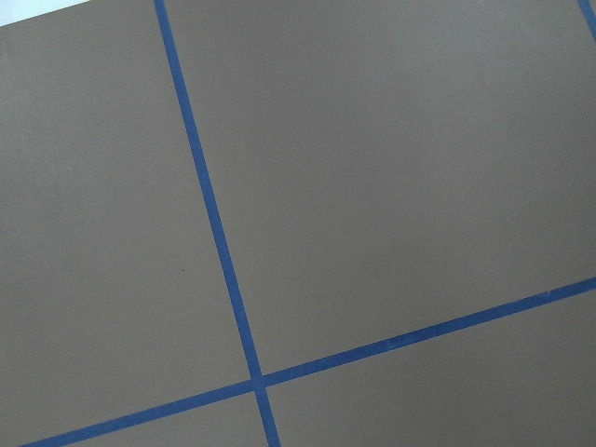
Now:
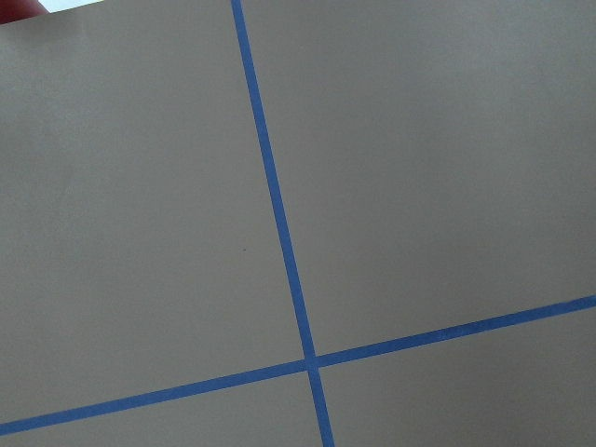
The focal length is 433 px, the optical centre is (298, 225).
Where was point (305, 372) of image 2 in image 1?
[252, 393]
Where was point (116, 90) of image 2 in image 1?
[42, 112]
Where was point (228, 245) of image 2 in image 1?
[166, 266]
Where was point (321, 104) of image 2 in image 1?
[255, 114]
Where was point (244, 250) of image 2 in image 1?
[183, 270]
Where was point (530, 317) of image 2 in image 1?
[478, 319]
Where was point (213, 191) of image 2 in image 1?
[148, 211]
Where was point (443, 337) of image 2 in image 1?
[391, 347]
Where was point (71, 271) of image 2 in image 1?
[4, 304]
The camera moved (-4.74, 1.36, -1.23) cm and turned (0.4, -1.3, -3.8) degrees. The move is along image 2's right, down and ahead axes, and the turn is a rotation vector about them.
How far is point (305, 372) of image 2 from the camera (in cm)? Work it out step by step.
Same point in image 1: (252, 393)
Lens distortion: small
With the camera's turn undone = (252, 393) rotated by (-0.4, 1.3, 3.8) degrees = (251, 393)
Shift in x = 251 - 305 = -54 px
Pixels from centre = 251 - 298 = -47 px
Depth = (focal length * move right - pixels from centre * move ahead) / shift = (433 * (-4.74) - (-47) * (-1.23)) / (-54) = (-2052.42 - 57.81) / (-54) = -2110.23 / (-54) = 39.1 cm
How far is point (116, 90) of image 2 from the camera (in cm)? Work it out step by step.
Same point in image 1: (42, 112)
Lens distortion: small
With the camera's turn undone = (42, 112) rotated by (-0.4, 1.3, 3.8) degrees = (63, 101)
Shift in x = 63 - 116 = -53 px
Pixels from centre = 63 - 298 = -235 px
Depth = (focal length * move right - pixels from centre * move ahead) / shift = (433 * (-4.74) - (-235) * (-1.23)) / (-53) = (-2052.42 - 289.05) / (-53) = -2341.47 / (-53) = 44.2 cm
